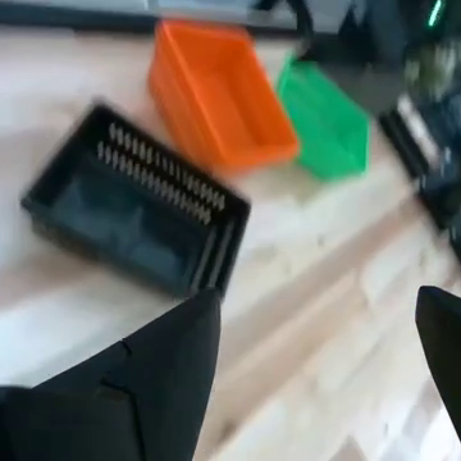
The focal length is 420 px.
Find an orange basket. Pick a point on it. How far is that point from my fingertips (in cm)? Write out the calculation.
Where the fingertips would meet: pixel (319, 307), depth ≈ 11.0 cm
Orange basket: pixel (218, 104), depth ≈ 49.2 cm
Ahead = object depth - fingertip depth = 49.2 - 11.0 = 38.2 cm
Right of the fingertips ≈ -8.4 cm
Down from the fingertips ≈ -17.4 cm
Total distance = √(ahead² + right² + down²) = √(38.2² + (-8.4)² + (-17.4)²) = 42.8 cm
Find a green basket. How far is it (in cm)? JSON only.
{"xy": [341, 122], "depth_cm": 61.4}
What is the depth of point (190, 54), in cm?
45.5
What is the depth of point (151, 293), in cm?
35.6
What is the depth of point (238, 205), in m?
0.388
